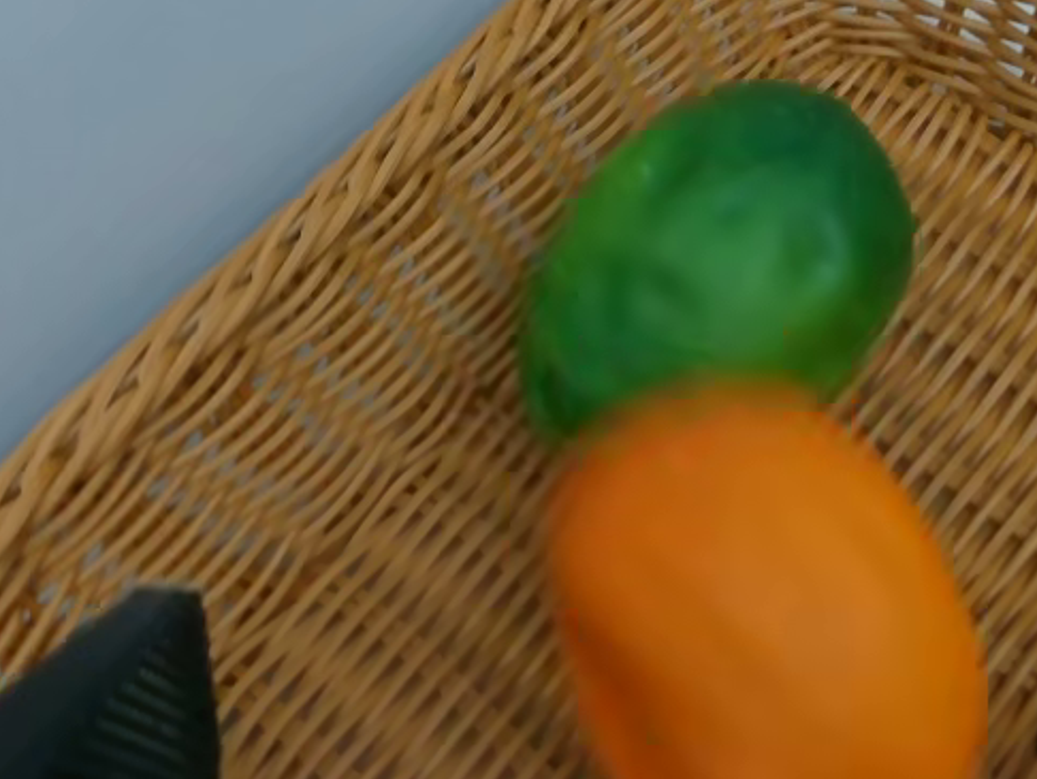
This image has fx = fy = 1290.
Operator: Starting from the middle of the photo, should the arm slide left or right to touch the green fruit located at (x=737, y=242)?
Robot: right
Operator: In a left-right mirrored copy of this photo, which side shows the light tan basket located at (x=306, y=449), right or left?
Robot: right
